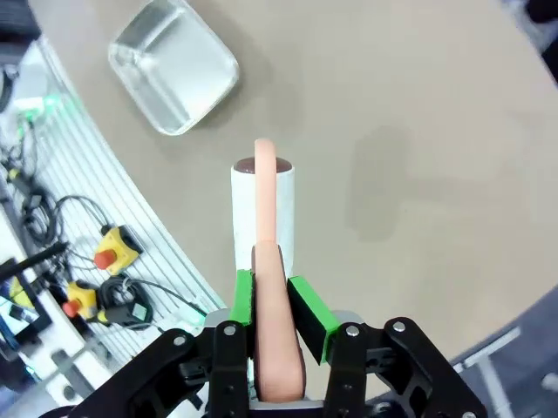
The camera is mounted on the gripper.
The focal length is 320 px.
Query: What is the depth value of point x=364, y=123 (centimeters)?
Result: about 37.0 centimeters
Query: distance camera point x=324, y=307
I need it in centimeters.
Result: about 12.3 centimeters
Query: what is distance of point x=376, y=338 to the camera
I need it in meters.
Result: about 0.106 meters
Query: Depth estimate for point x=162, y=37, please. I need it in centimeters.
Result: about 38.7 centimeters
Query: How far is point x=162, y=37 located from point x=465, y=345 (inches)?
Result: about 26.0 inches
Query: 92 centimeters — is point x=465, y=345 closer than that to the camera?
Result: yep
